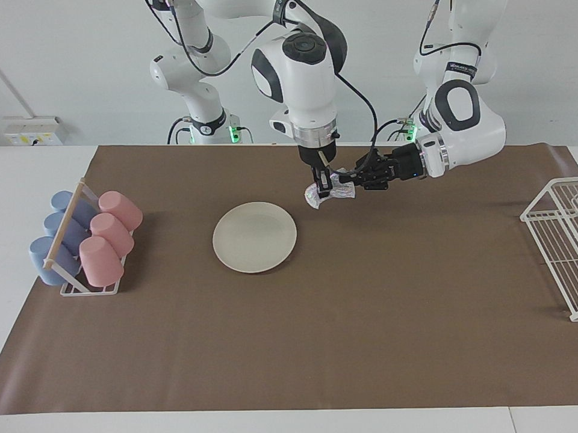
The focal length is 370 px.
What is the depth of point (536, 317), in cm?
90.9
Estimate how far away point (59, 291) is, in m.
0.92
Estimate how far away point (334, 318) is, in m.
0.90
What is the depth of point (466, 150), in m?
0.75
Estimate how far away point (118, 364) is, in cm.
82.9
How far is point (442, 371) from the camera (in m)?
0.83
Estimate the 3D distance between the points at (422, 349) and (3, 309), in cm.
101.1
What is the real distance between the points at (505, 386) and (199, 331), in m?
0.71
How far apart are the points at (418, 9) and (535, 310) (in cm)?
123.1
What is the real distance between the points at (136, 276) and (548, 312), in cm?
104.6
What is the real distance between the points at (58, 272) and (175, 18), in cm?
67.6
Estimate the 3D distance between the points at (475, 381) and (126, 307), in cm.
84.0
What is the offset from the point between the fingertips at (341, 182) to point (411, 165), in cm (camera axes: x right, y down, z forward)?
14.6, -3.0, -5.6
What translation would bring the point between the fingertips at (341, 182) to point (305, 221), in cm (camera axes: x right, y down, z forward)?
-9.2, 9.1, 23.3
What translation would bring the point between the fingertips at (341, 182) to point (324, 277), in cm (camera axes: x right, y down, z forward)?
-3.6, 23.7, 13.4
